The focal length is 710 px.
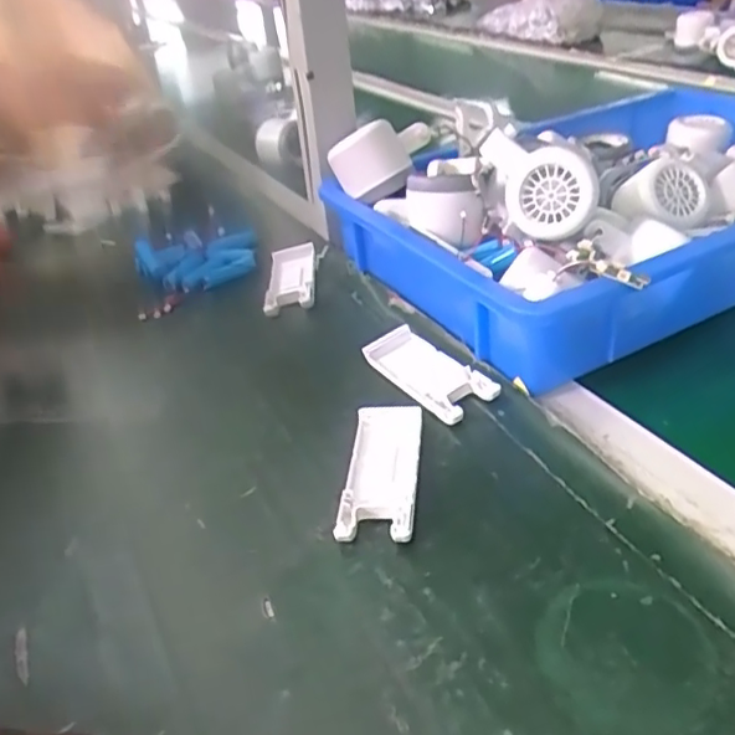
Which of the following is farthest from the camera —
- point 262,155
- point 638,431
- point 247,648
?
point 262,155

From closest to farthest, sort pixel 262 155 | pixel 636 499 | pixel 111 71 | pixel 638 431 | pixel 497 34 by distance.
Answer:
pixel 636 499, pixel 638 431, pixel 111 71, pixel 262 155, pixel 497 34

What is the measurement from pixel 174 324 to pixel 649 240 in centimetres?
36.5

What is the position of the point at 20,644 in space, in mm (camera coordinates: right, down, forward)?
(-164, 131, 337)

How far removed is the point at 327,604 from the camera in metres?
0.34

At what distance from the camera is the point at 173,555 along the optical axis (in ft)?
1.25

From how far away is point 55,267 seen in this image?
80.2 centimetres

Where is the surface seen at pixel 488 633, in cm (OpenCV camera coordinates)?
(5.5, 12.0, 32.2)

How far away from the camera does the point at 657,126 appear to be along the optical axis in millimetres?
754

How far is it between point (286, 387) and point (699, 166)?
35.6cm

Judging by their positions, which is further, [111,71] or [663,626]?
[111,71]

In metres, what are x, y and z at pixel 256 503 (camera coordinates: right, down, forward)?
(-0.063, 0.077, 0.403)

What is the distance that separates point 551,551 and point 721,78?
3.100 feet

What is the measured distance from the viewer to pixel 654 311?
0.47 meters

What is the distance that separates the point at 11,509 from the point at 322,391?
20.3 cm

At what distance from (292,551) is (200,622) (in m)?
0.06

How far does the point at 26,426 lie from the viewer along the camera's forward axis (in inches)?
19.07

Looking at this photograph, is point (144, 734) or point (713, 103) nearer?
point (144, 734)

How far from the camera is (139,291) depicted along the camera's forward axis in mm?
790

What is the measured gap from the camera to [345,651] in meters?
0.32

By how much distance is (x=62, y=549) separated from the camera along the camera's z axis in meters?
0.39

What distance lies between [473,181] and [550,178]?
8.0cm

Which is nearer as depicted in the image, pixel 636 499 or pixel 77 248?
pixel 636 499
